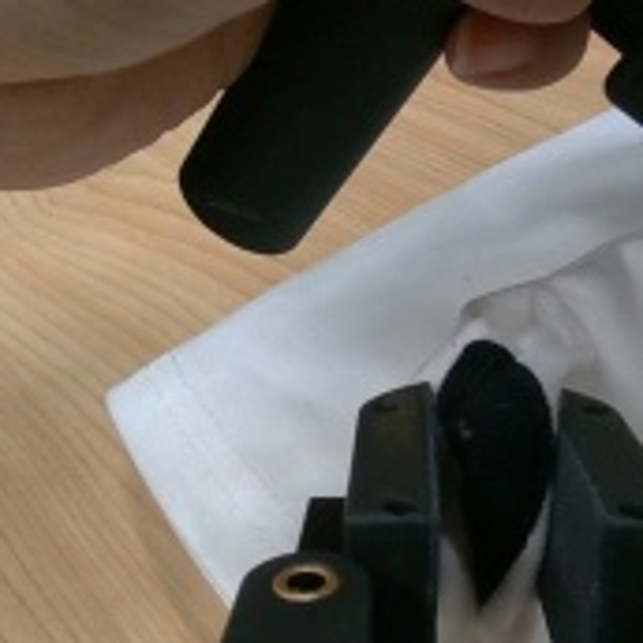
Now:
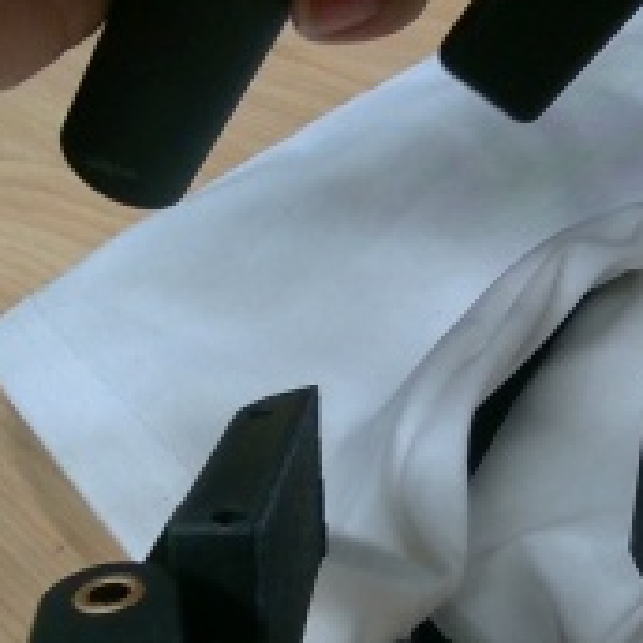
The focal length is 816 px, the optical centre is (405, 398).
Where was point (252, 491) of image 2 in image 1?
on the gripper
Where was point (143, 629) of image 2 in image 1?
on the gripper
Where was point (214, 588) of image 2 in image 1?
on the gripper
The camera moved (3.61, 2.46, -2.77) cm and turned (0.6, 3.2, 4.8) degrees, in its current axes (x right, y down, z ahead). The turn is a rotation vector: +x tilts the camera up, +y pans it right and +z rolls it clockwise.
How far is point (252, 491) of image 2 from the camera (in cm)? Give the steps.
Same point in image 1: it moves with the camera, so can't triangulate
Depth ≈ 7.7 cm
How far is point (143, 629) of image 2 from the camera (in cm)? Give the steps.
Same point in image 1: it moves with the camera, so can't triangulate
Depth ≈ 6.2 cm
